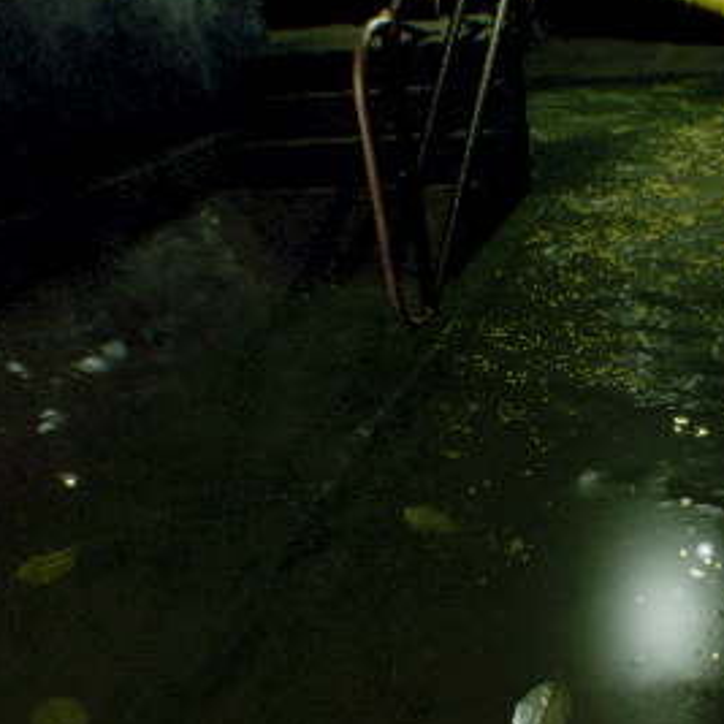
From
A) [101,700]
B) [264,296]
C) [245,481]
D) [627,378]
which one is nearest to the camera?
[101,700]

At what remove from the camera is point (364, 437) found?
269cm

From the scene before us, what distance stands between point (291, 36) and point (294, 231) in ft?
7.65

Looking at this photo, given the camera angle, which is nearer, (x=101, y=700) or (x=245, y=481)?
(x=101, y=700)

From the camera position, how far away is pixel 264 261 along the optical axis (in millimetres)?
3926

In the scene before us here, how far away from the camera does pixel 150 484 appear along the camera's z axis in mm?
2566

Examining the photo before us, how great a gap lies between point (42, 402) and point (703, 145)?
4.95m

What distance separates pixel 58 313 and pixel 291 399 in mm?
886

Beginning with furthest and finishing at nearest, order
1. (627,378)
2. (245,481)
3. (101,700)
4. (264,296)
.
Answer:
(264,296) > (627,378) > (245,481) > (101,700)

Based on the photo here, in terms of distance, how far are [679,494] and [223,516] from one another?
126 cm

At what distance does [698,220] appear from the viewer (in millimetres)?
4512

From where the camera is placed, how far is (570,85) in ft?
26.4

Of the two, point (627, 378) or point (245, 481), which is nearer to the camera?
point (245, 481)

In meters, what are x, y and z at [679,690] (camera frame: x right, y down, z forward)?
(0.67, 0.69, 1.68)

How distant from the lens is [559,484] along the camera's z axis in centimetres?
247

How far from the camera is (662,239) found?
432 centimetres

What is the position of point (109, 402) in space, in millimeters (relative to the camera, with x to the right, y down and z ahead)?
(-772, 147, 2922)

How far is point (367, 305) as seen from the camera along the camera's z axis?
3.59m

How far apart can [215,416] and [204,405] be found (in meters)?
0.08

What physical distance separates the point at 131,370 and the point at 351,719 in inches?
64.7

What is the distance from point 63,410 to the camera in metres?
2.85

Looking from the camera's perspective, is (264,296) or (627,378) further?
(264,296)

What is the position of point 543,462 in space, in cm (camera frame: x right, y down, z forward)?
(57, 31, 260)
